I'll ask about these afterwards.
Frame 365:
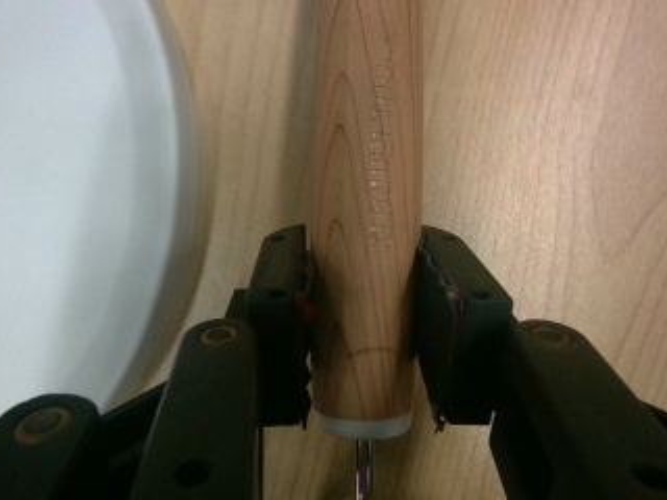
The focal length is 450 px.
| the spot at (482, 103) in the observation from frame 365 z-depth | 4.5 inches. |
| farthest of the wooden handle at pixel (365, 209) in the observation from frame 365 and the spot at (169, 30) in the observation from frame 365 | The spot at (169, 30) in the observation from frame 365. |
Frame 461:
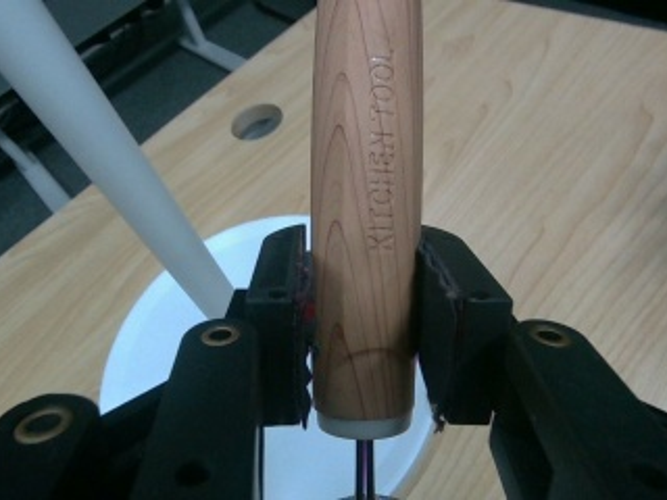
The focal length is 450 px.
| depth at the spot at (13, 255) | 14.5 inches. |
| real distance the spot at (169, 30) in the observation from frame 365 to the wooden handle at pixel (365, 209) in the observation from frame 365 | 3.3 inches. |
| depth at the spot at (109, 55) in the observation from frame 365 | 4.3 inches. |
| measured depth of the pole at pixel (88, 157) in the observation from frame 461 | 5.1 inches. |
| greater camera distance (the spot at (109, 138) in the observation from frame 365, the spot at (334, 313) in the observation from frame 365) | The spot at (109, 138) in the observation from frame 365. |
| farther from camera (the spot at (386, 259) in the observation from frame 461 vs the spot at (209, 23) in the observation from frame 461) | The spot at (209, 23) in the observation from frame 461. |
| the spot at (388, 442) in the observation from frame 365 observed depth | 4.6 inches. |
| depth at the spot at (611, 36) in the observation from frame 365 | 4.4 inches. |
